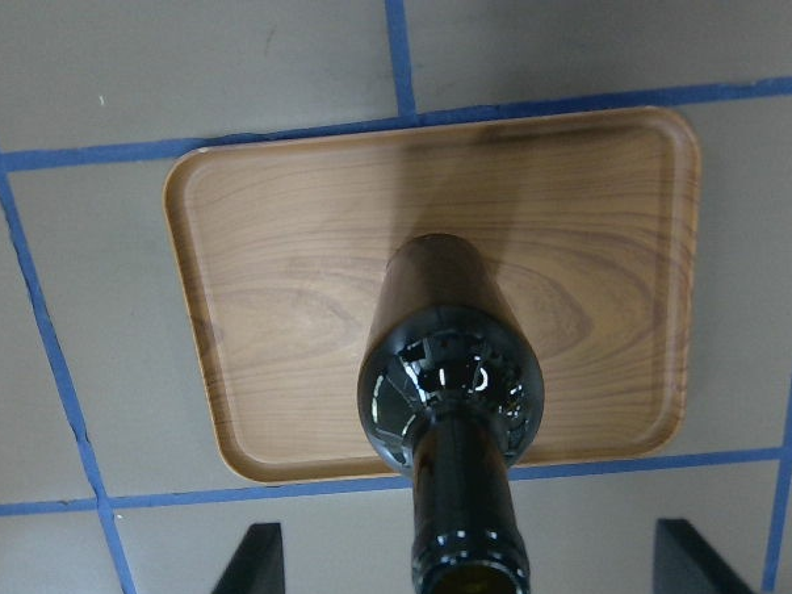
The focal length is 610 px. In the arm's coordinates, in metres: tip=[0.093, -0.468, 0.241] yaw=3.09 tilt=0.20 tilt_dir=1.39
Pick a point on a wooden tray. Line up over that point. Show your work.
Wooden tray: pixel (578, 204)
Spot straight below the gripper: (462, 514)
Offset right in the image ~ 0.080 m
Offset up in the image ~ 0.056 m
Image right, in the arm's axes = (cos(yaw), sin(yaw)) = (cos(3.09), sin(3.09)) = (-0.999, 0.052)
Image up, in the arm's axes = (-sin(yaw), cos(yaw)) = (-0.052, -0.999)
Move = offset right * image right + offset up * image up = 0.080 * (-0.999, 0.052) + 0.056 * (-0.052, -0.999) = (-0.083, -0.052) m
Goal = tip + move = (0.093, -0.468) + (-0.083, -0.052) = (0.010, -0.520) m
Distance to move = sqrt((-0.083)**2 + (-0.052)**2) = 0.098 m
Already lined up (within 0.02 m)? 0.098 >= 0.02, so no
